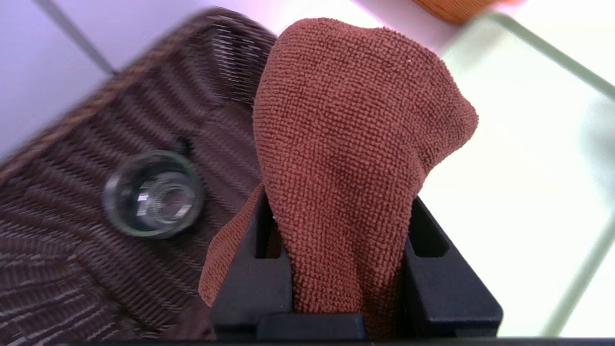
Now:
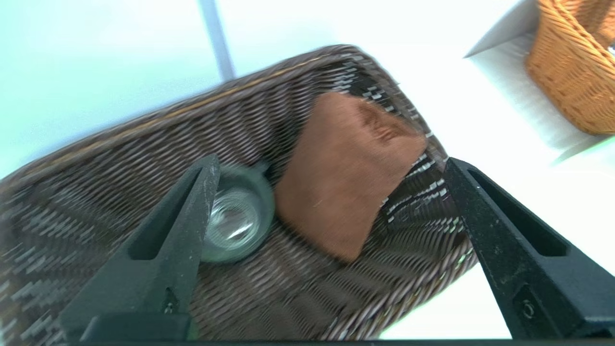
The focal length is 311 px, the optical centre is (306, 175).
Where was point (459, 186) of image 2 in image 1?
on the gripper
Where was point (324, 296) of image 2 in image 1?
hidden
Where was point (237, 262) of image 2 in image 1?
[187, 235]
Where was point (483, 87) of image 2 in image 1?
[358, 11]
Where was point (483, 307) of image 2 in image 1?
hidden
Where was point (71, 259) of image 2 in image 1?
[24, 285]
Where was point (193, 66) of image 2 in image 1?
[68, 71]
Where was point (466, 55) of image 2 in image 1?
out of view
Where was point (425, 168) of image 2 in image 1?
hidden
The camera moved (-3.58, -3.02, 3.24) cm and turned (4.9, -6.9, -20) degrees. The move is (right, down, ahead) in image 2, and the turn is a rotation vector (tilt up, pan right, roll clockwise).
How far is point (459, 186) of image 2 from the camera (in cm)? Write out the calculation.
In image 1: it moves with the camera, so can't triangulate
Depth by eye ≈ 11.2 cm
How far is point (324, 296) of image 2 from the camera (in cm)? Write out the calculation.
In image 1: hidden, so can't triangulate
Depth by eye ≈ 23.4 cm
